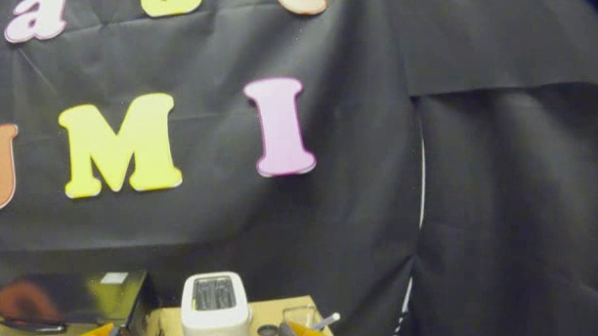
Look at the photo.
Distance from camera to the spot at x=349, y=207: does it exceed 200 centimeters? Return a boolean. false
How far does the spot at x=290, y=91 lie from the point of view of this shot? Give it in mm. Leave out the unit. 886
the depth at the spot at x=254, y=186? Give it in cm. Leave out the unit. 85.8
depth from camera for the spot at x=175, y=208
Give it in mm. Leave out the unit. 811
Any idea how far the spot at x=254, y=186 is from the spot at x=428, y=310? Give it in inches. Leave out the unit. 28.6
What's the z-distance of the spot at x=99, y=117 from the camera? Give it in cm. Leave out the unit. 75.8
